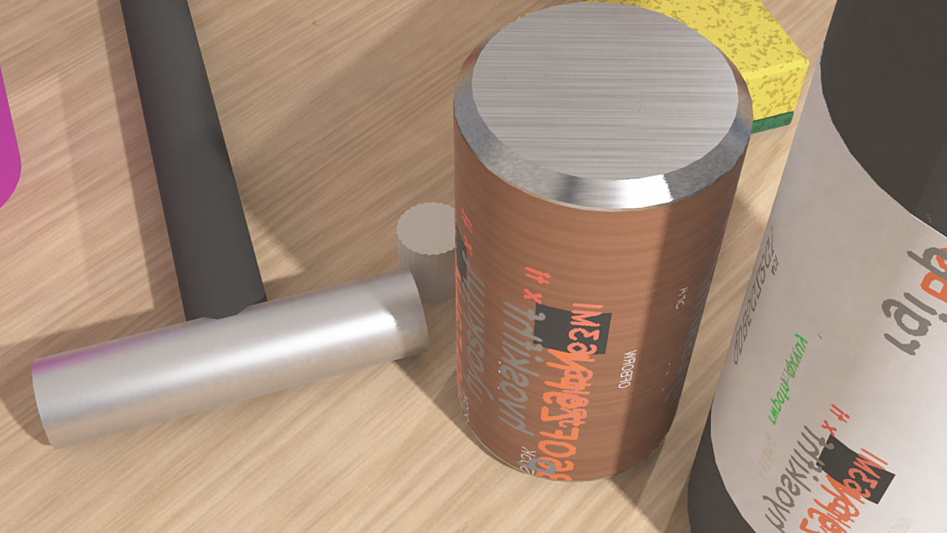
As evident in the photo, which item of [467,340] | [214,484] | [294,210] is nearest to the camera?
[467,340]

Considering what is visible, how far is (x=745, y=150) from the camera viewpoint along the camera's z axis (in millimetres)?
241

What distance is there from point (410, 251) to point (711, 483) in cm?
11.5

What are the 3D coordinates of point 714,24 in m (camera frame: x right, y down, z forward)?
(0.086, -0.087, 0.402)

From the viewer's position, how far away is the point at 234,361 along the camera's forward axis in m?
0.318

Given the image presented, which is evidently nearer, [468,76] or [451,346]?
[468,76]

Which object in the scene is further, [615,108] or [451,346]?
[451,346]

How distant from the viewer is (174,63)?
395 mm

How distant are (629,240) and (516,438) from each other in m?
0.090

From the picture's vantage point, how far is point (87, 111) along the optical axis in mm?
417

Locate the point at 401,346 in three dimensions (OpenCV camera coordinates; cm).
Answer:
(-2.1, 2.4, 33.1)

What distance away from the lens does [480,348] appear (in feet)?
0.945

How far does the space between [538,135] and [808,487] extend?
94 millimetres

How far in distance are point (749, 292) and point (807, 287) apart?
0.039 m

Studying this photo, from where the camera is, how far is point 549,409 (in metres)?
0.288

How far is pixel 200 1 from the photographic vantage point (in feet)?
1.504

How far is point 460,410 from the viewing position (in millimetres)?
335

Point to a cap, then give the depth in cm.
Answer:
(429, 249), 34.3 cm
